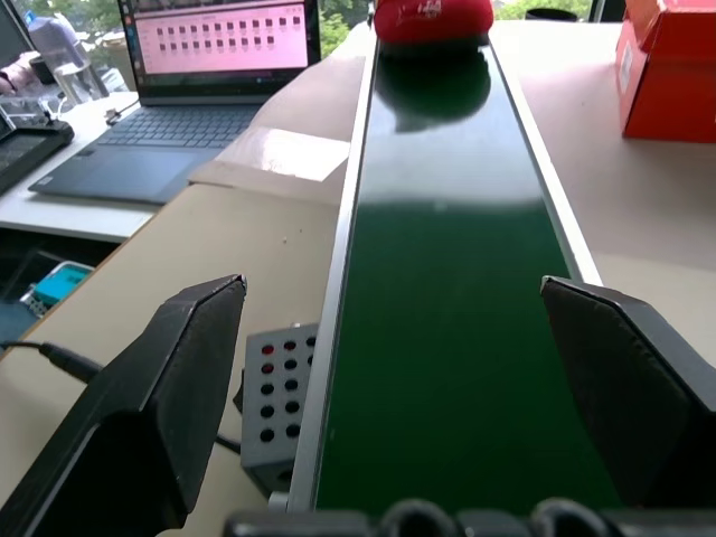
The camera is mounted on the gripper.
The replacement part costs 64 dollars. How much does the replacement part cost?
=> The replacement part costs 64 dollars.
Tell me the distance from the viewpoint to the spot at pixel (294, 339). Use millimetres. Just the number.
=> 176
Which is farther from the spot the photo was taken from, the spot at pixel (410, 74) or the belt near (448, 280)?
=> spot at pixel (410, 74)
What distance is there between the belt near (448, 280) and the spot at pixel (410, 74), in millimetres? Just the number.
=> 183
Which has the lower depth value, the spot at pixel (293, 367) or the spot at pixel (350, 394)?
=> spot at pixel (350, 394)
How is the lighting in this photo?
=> Bright daylight from the windows, with reflections
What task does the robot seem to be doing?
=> It seems to be handling items on a conveyor, with its open gripper over the surface and an object at the far end.
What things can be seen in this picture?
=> There is a green conveyor belt, a red object, a laptop, a red box, a grey box with round holes, some cables and two black gripper fingers.
